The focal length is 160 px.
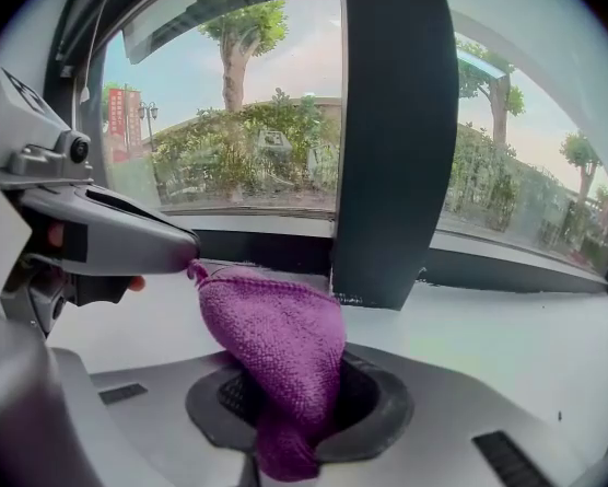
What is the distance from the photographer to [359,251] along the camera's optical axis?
0.129 m

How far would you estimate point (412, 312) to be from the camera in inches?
5.76

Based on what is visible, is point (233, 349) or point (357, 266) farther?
point (357, 266)

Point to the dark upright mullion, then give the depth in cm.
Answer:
(387,135), 9.1 cm

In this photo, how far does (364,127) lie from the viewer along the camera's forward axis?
0.092 meters

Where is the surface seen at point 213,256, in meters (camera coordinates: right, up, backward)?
(-0.128, -0.017, -0.217)

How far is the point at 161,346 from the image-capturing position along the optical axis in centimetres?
10.5

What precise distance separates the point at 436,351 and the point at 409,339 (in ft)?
0.092

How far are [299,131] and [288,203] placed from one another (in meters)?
0.109

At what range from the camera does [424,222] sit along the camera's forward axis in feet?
0.358

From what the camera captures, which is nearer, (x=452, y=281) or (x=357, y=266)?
(x=357, y=266)

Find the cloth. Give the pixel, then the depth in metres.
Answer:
(278,337), 0.068 metres

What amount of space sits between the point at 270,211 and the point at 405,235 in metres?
0.200

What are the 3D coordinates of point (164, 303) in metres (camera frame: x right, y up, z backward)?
(-0.160, -0.066, -0.149)

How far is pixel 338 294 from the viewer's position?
0.151 metres

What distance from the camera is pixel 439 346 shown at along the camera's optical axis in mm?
108

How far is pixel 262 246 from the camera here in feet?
0.649

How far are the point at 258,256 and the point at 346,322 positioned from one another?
0.129 m
